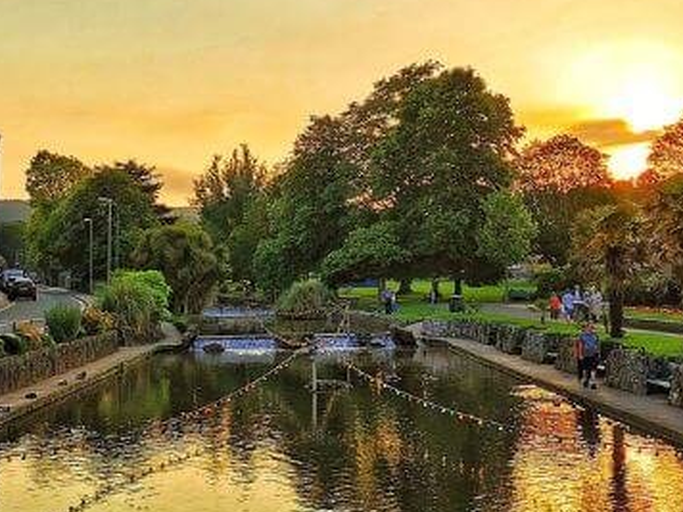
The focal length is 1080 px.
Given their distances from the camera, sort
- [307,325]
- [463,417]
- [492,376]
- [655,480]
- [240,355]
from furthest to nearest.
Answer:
1. [307,325]
2. [240,355]
3. [492,376]
4. [463,417]
5. [655,480]

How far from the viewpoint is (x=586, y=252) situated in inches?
1466

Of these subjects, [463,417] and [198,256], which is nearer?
[463,417]

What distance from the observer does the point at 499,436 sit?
922 inches

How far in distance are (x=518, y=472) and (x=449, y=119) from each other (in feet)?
186

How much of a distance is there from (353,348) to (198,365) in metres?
10.9

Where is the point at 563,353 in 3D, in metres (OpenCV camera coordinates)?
(7.24, 3.20, 35.54)

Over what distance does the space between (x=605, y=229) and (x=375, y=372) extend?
31.4 ft

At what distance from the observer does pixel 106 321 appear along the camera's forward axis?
154ft

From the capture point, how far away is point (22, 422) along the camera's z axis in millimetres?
25177

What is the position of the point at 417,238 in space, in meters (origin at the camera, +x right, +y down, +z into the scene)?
(5.14, -1.17, 73.70)

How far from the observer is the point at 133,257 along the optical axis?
73371mm

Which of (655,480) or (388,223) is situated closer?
(655,480)

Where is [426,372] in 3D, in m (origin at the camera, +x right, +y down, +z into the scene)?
(3.06, 4.21, 38.99)

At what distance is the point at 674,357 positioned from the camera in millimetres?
26923

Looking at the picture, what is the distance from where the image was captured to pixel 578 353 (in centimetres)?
3172

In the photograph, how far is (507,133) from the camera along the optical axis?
75796 millimetres

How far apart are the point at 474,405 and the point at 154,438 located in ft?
30.7

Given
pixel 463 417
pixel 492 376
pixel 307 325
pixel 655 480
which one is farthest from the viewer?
pixel 307 325

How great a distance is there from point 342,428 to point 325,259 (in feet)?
178

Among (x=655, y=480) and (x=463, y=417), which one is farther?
(x=463, y=417)

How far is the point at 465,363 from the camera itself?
42.6 meters

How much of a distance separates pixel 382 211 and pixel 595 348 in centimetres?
4940
